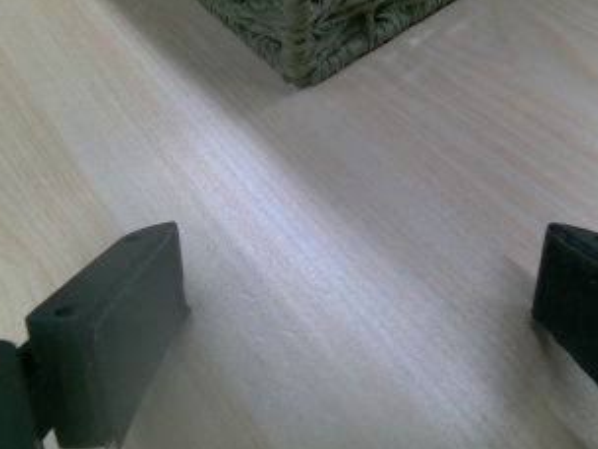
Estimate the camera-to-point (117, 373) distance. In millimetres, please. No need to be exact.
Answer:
Approximately 72 mm.
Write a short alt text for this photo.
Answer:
A wrist camera view of two dark gripper fingers above a pale wood-grain surface, with part of a green woven item at the top.
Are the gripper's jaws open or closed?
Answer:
They are open.
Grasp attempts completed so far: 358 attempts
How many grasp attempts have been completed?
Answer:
358 attempts
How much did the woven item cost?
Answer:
Can't tell from the photo.
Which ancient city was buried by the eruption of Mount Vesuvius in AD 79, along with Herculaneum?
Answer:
Pompeii was buried by the eruption.
